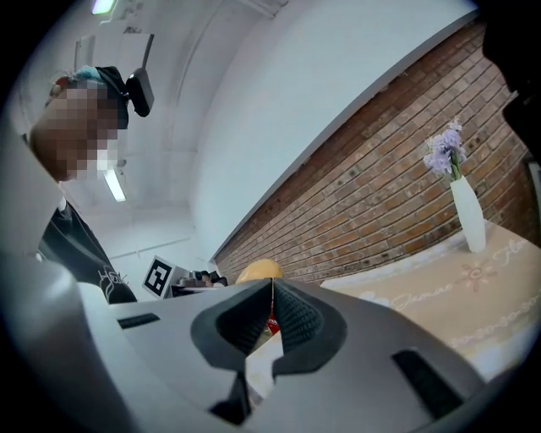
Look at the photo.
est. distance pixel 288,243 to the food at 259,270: 85.5 centimeters
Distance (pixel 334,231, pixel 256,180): 65.3 centimeters
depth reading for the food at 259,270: 18.9 centimeters
